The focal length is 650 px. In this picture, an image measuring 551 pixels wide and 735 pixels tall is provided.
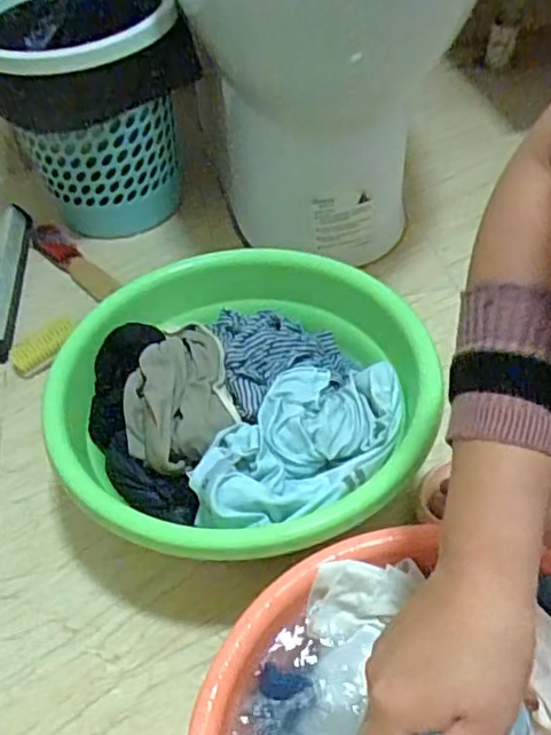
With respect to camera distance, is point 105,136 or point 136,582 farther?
point 105,136

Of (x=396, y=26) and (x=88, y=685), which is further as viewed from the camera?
(x=396, y=26)

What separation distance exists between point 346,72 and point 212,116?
257 mm

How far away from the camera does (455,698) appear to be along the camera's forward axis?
0.288 m

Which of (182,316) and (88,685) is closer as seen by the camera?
(88,685)

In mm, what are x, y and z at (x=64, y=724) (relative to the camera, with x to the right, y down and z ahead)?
(-179, 302, 518)

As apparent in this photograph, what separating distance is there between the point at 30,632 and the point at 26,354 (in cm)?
34.6

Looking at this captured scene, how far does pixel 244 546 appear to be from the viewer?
492 millimetres

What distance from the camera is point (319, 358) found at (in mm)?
666

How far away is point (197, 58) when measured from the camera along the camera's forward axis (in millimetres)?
838

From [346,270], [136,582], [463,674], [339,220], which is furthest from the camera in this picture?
[339,220]

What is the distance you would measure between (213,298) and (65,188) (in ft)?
1.066

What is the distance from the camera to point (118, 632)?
0.571m

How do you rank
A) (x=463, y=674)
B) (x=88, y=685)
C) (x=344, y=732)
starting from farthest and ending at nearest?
1. (x=88, y=685)
2. (x=344, y=732)
3. (x=463, y=674)

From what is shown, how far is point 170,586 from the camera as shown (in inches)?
23.52

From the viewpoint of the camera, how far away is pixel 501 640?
0.980 feet

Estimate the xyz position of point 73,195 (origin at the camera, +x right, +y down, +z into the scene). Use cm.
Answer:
(-27.7, -23.3, 91.3)

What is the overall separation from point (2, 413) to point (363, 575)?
0.490m

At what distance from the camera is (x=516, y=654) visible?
29.6cm

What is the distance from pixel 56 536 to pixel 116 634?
0.129m

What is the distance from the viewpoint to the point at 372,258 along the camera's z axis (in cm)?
89.0

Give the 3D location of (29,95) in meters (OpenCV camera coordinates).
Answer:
(-0.291, -0.318, 0.796)

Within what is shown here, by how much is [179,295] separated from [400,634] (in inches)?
18.74
